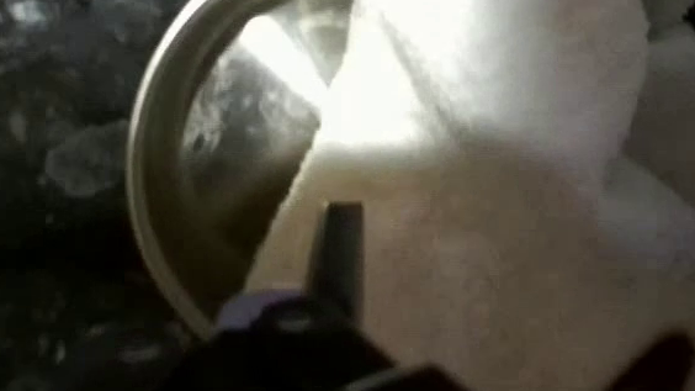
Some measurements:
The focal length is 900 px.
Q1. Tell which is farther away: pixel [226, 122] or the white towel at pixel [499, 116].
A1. pixel [226, 122]

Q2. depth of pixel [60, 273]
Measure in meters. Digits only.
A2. 0.23

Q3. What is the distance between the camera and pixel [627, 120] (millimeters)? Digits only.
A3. 193

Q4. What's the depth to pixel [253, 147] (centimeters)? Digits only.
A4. 23

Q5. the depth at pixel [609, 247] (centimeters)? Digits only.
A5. 20

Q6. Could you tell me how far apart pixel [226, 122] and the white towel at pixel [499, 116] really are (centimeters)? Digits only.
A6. 8

